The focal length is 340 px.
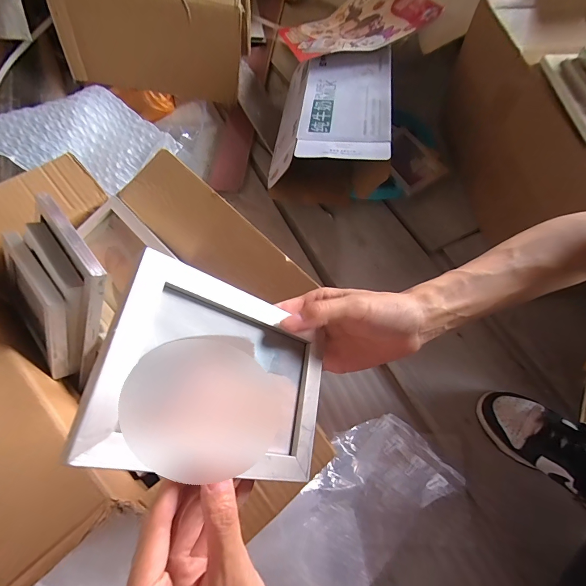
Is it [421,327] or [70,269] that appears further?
[70,269]

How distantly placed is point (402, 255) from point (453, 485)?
0.444 m

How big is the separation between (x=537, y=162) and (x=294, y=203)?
0.438 meters

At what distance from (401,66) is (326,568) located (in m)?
0.961

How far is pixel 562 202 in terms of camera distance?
0.513 m

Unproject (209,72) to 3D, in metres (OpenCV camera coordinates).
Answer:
(-0.201, -0.538, 0.851)

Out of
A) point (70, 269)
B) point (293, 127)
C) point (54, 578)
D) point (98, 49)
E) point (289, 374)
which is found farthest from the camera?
point (98, 49)

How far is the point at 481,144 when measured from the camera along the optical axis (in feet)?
2.440

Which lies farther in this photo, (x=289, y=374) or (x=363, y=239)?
(x=363, y=239)

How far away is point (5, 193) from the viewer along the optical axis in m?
0.464

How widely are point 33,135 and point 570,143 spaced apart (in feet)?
3.042

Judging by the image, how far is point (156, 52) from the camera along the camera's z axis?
2.682 feet

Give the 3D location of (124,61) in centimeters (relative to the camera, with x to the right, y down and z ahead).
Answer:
(-39.3, -54.2, 82.7)

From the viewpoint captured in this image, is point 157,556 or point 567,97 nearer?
point 157,556

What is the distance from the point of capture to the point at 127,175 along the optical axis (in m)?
0.754

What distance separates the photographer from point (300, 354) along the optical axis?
26.7cm

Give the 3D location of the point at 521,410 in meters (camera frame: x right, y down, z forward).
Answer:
(0.344, 0.177, 0.505)

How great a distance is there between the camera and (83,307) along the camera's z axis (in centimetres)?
38.1

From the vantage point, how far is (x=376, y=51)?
0.778 m

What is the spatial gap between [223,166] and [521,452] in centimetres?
79.8

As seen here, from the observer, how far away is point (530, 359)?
579mm

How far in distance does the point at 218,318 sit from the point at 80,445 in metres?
0.099

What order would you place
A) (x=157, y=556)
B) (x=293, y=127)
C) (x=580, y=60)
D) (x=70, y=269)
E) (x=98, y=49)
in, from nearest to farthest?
(x=157, y=556), (x=70, y=269), (x=580, y=60), (x=293, y=127), (x=98, y=49)
